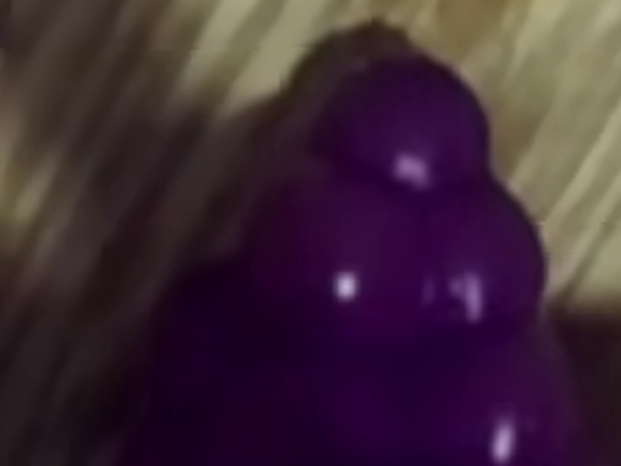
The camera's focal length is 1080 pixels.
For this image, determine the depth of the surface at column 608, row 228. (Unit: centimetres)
13.8 centimetres
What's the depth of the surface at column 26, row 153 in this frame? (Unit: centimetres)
13.6 centimetres
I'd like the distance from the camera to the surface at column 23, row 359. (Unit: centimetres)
14.4 centimetres
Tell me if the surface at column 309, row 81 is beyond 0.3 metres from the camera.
No
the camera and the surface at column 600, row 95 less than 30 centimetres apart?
Yes
